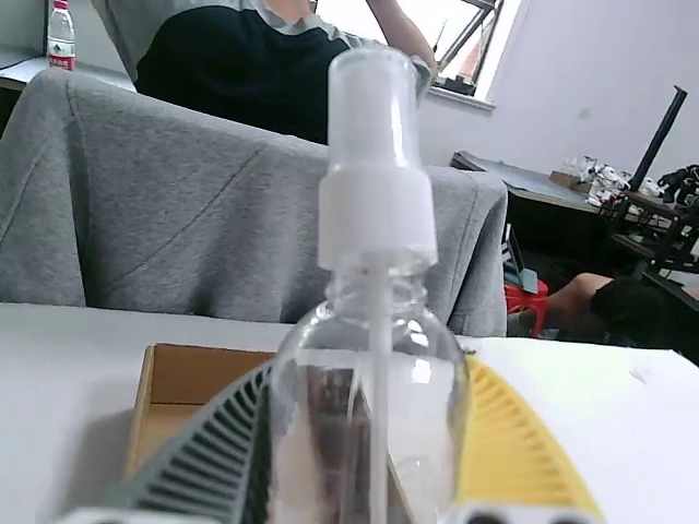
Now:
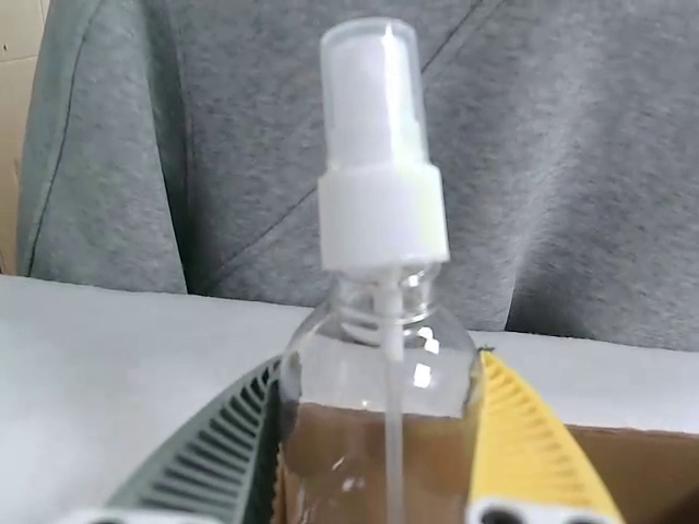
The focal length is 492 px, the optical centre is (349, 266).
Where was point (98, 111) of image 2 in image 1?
[40, 198]
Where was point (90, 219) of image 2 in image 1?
[30, 260]
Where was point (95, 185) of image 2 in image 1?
[35, 239]
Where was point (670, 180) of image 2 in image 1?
hidden
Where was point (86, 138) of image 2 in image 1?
[31, 212]
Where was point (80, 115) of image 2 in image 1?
[27, 199]
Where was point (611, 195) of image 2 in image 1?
hidden
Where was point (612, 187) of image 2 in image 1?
hidden
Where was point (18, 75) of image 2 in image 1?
out of view
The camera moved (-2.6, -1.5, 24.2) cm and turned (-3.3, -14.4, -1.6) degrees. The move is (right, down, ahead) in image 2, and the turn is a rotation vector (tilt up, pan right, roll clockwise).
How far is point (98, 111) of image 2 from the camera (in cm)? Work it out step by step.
Match in image 1: (40, 198)
Lens distortion: small
Without the rotation = (40, 198) rotated by (3.3, 14.4, 1.6) degrees = (192, 172)
Shift in x = 192 - 98 = 94 px
Pixels from centre = 192 - 349 = -157 px
Depth = (focal length × move right - pixels from centre × move ahead) / shift = (492 × (-2.6) - (-157) × 24.2) / 94 = (-1279.2 - (-3799.4)) / 94 = 2520.2 / 94 = 26.8 cm
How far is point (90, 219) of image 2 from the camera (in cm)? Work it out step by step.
Match in image 1: (30, 260)
Lens distortion: small
Without the rotation = (30, 260) rotated by (3.3, 14.4, 1.6) degrees = (184, 227)
Shift in x = 184 - 90 = 94 px
Pixels from centre = 184 - 349 = -165 px
Depth = (focal length × move right - pixels from centre × move ahead) / shift = (492 × (-2.6) - (-165) × 24.2) / 94 = (-1279.2 - (-3993)) / 94 = 2713.8 / 94 = 28.9 cm
